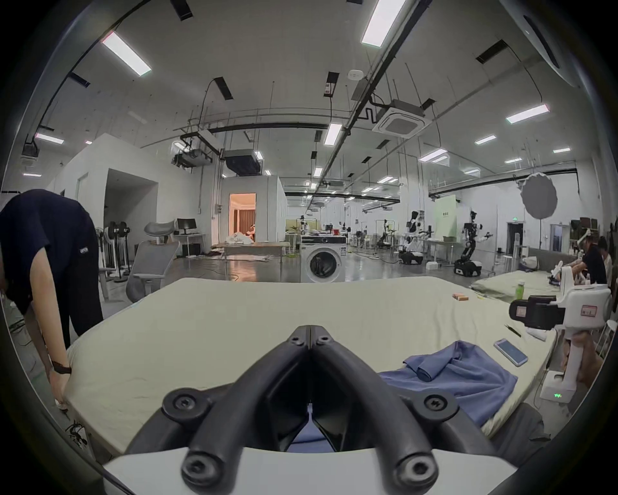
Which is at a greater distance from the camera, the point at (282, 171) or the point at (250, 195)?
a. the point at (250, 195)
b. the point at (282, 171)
b.
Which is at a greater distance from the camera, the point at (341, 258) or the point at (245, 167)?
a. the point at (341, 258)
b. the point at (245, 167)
b.
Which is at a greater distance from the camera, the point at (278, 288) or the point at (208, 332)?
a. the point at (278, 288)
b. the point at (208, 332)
a.
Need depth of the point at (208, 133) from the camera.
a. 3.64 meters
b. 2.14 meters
a.
